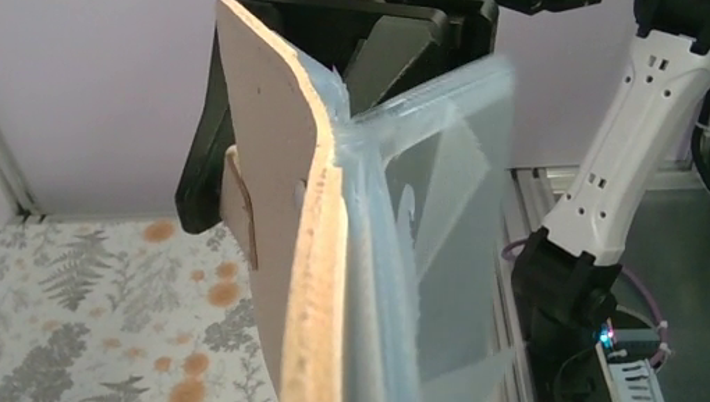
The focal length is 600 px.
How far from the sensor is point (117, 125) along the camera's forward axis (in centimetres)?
86.1

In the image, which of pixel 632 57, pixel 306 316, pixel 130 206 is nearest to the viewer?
pixel 306 316

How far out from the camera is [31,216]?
0.934 metres

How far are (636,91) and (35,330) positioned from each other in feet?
2.334

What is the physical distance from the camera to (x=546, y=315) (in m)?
0.575

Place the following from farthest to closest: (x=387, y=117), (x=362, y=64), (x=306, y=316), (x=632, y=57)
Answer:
1. (x=632, y=57)
2. (x=362, y=64)
3. (x=387, y=117)
4. (x=306, y=316)

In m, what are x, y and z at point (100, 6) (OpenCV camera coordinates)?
(-0.322, -0.247, 0.751)

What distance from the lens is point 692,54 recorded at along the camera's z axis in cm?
46.6

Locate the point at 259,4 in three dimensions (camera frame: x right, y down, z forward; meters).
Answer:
(-0.032, -0.066, 0.203)

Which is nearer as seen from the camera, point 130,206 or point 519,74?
point 519,74

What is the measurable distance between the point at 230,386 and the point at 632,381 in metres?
0.413

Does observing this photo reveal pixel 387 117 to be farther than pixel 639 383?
No

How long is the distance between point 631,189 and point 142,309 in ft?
1.853

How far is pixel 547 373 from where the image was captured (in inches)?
23.87

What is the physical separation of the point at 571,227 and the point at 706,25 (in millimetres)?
187

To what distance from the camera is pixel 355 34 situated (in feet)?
0.648

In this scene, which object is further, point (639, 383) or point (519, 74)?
point (519, 74)

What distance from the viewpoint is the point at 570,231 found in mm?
539

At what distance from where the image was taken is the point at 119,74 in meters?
0.810

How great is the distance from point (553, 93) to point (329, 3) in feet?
2.215

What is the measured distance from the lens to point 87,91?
828mm

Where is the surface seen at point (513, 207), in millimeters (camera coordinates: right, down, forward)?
(213, 10, 828)

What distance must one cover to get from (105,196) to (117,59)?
251 mm
